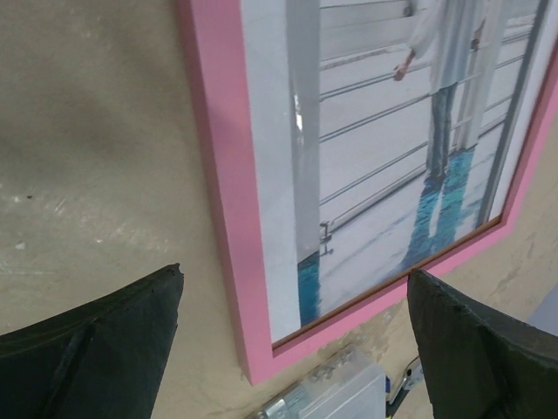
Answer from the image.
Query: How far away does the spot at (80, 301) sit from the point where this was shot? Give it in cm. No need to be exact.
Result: 20 centimeters.
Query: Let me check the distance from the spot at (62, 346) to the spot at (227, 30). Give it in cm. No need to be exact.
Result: About 13 centimeters apart.
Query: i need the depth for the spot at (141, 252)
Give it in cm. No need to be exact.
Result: I'd estimate 20 centimeters.
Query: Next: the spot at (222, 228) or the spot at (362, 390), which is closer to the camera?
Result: Looks like the spot at (222, 228).
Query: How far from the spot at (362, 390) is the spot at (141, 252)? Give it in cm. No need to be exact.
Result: 24 centimeters or so.
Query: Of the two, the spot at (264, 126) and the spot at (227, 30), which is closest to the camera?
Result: The spot at (227, 30) is closest.
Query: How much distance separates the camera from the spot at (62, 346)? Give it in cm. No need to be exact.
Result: Roughly 8 centimeters from the viewpoint.
